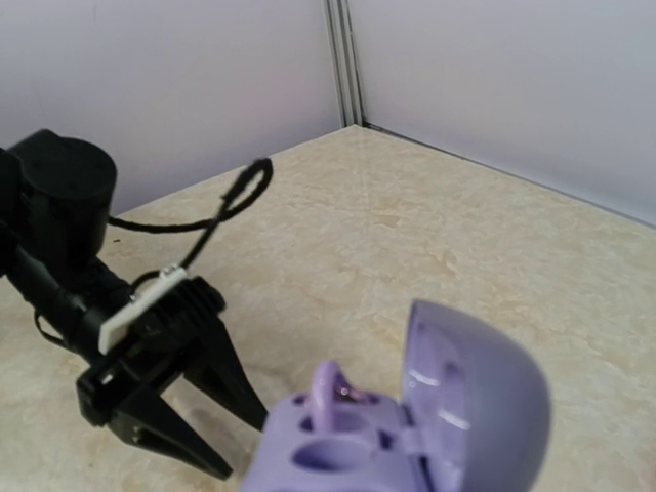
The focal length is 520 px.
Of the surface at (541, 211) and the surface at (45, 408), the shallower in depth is the surface at (45, 408).
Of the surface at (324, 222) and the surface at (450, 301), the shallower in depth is the surface at (450, 301).
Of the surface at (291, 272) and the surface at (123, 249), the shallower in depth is the surface at (291, 272).
